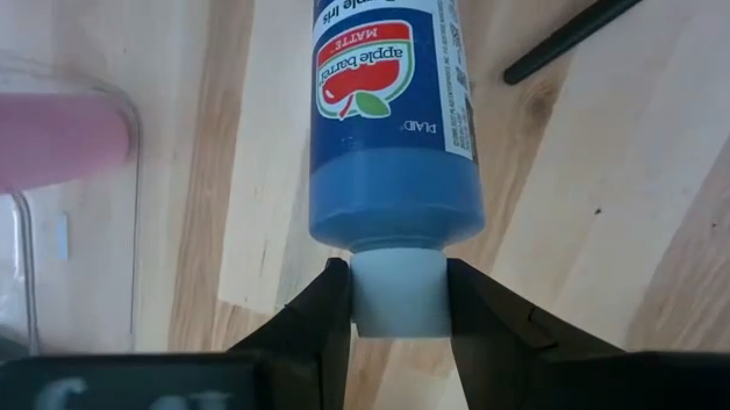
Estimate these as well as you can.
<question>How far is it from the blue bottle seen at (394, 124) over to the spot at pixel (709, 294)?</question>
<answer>That's roughly 9.3 in.</answer>
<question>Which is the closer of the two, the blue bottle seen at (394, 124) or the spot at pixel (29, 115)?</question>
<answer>the blue bottle seen at (394, 124)</answer>
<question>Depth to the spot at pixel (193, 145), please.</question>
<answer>I'd estimate 9.4 in.</answer>
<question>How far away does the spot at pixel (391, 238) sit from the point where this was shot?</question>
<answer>About 3.5 in from the camera.</answer>
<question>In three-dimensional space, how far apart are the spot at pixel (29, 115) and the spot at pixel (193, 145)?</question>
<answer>Approximately 3.1 in.</answer>
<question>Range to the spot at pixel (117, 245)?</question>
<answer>It's 10.5 in away.</answer>
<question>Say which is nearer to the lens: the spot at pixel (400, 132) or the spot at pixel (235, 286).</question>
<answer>the spot at pixel (400, 132)</answer>
